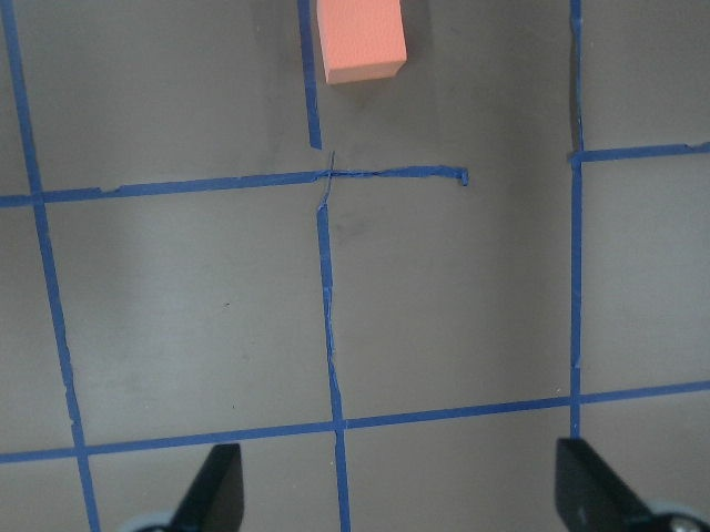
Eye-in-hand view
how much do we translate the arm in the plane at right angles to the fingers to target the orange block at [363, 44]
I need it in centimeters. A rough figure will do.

left: 1 centimeter, then up: 20 centimeters

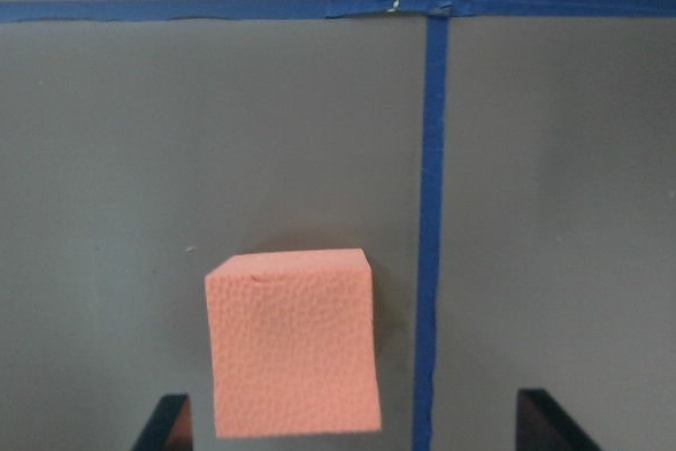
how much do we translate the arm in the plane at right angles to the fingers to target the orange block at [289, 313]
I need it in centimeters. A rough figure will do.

left: 2 centimeters, then up: 2 centimeters

